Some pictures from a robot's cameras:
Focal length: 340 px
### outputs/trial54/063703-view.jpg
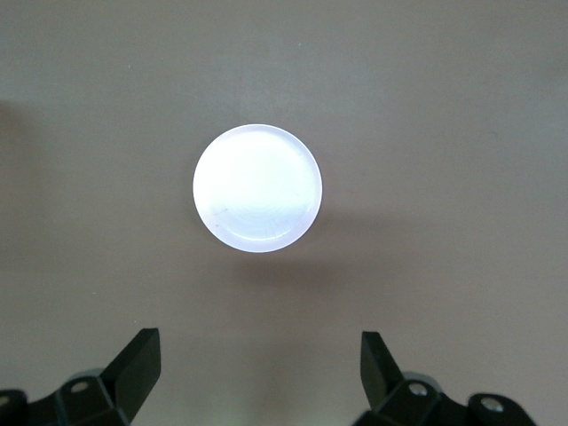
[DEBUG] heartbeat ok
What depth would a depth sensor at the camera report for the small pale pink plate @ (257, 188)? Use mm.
506 millimetres

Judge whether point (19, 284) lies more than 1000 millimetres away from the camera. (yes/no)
no

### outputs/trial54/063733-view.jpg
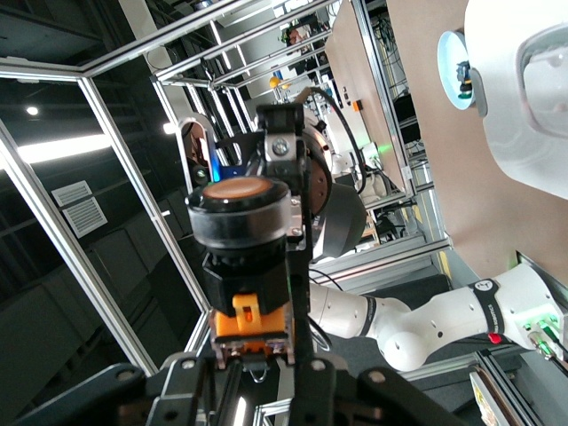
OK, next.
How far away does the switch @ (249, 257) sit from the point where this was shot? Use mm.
117 millimetres

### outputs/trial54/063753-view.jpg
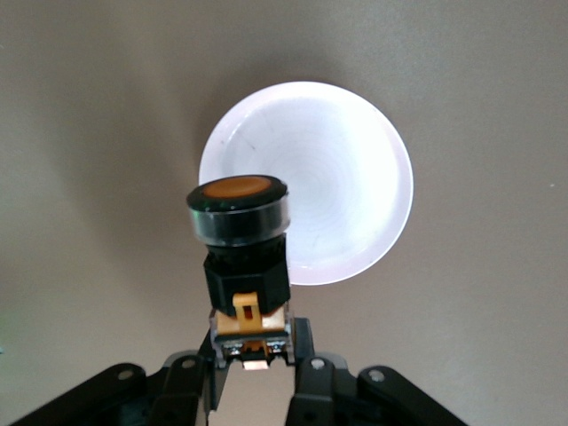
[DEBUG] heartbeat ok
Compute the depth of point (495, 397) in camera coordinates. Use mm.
377 millimetres

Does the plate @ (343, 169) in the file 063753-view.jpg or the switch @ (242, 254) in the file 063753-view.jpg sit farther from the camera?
the plate

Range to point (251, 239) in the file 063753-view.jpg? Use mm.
112 millimetres

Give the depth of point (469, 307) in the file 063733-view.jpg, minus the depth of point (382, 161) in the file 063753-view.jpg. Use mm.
489 millimetres

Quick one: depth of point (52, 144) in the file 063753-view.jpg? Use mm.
330 millimetres

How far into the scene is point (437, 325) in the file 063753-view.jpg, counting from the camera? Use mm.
352 millimetres

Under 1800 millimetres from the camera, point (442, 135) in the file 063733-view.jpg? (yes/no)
yes

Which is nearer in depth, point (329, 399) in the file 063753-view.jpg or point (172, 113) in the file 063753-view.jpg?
point (329, 399) in the file 063753-view.jpg

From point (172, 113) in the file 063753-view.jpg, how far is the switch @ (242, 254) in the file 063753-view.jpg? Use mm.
231 millimetres

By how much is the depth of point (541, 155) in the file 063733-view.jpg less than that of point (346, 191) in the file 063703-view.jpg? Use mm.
152 millimetres

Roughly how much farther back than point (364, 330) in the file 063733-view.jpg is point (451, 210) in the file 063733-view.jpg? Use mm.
467 millimetres

